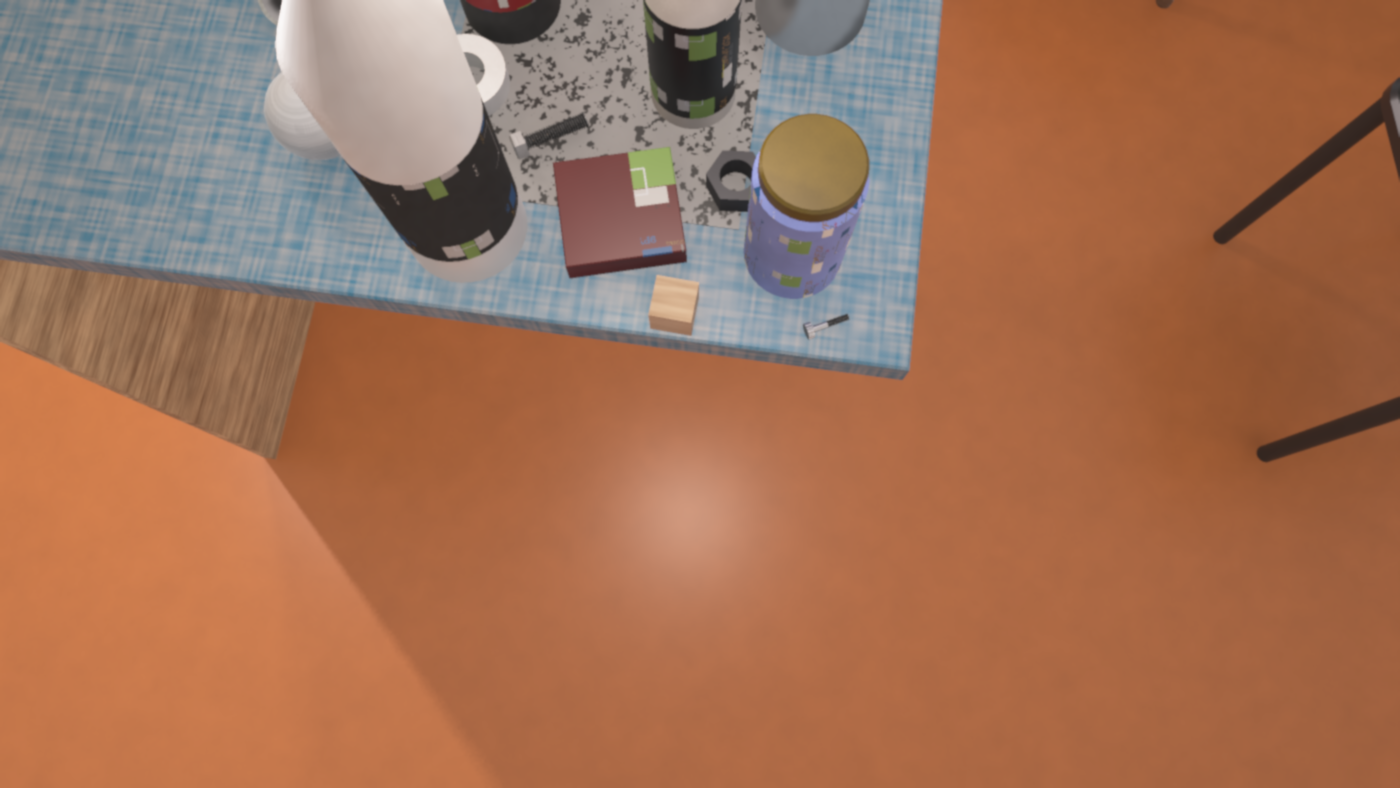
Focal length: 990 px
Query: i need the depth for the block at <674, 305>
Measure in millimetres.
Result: Looking through the camera, the block at <674, 305> is about 678 millimetres away.
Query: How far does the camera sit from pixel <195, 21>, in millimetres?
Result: In this image, the depth of pixel <195, 21> is roughly 767 millimetres.
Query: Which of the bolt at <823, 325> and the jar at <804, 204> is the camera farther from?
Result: Between the bolt at <823, 325> and the jar at <804, 204>, the object deeper in the scene is the bolt.
